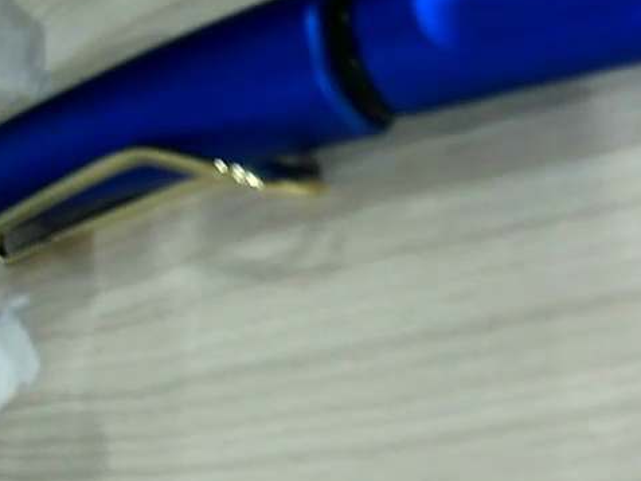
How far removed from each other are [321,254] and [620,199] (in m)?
0.028

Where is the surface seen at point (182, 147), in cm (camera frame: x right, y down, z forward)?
(-1.2, -0.8, 6.9)

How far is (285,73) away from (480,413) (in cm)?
3.1

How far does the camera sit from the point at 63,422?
0.299ft

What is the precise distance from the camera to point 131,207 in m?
0.081

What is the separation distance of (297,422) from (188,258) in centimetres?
2.2

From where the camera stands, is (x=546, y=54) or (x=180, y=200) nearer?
(x=546, y=54)

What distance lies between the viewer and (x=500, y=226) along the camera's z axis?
0.064 m

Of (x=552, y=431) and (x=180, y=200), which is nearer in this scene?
(x=552, y=431)

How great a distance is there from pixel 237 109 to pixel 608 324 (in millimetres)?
34

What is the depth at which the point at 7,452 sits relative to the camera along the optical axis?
98 millimetres

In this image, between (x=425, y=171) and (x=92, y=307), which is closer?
(x=425, y=171)

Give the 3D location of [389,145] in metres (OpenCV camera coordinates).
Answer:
(0.006, -0.008, 0.071)

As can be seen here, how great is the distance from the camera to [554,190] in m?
0.062

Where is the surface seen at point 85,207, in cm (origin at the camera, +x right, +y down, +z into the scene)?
(-2.6, -0.4, 8.4)

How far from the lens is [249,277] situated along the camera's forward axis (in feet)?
0.255

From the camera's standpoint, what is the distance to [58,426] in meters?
0.092

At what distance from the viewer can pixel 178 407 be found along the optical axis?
0.081 meters

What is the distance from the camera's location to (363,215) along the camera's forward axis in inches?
2.82
